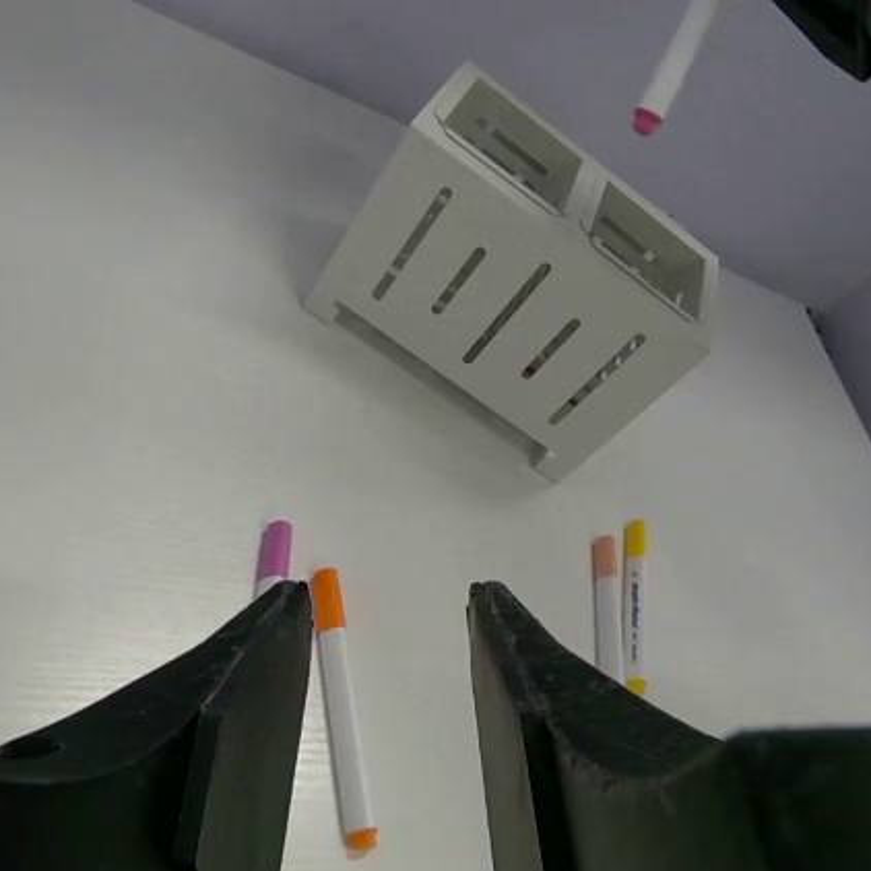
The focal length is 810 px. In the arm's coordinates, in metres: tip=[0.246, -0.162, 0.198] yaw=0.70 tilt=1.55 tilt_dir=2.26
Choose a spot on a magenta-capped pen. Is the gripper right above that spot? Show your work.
Magenta-capped pen: pixel (277, 541)
Spot straight below the gripper: (134, 846)
Gap right in the picture ≈ 0.034 m
Gap up in the picture ≈ 0.135 m
Picture right, in the arm's axes = (cos(yaw), sin(yaw)) = (cos(0.70), sin(0.70)) = (0.765, 0.644)
Picture up, in the arm's axes = (-sin(yaw), cos(yaw)) = (-0.644, 0.765)
Move = gap right × picture right + gap up × picture up = 0.034 × (0.765, 0.644) + 0.135 × (-0.644, 0.765) = (-0.061, 0.125) m
Target = tip + move = (0.246, -0.162) + (-0.061, 0.125) = (0.185, -0.037) m
Length of the move = √((-0.061)² + 0.125²) = 0.139 m
Lined up (within 0.02 m)? 0.139 ≥ 0.02, so no
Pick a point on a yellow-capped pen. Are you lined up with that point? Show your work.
Yellow-capped pen: pixel (634, 535)
Spot straight below the gripper: (134, 846)
Gap right in the picture ≈ 0.264 m
Gap up in the picture ≈ 0.219 m
Picture right, in the arm's axes = (cos(yaw), sin(yaw)) = (cos(0.70), sin(0.70)) = (0.765, 0.644)
Picture up, in the arm's axes = (-sin(yaw), cos(yaw)) = (-0.644, 0.765)
Move = gap right × picture right + gap up × picture up = 0.264 × (0.765, 0.644) + 0.219 × (-0.644, 0.765) = (0.061, 0.338) m
Target = tip + move = (0.246, -0.162) + (0.061, 0.338) = (0.307, 0.176) m
Length of the move = √(0.061² + 0.338²) = 0.343 m
Lined up (within 0.02 m)? 0.343 ≥ 0.02, so no
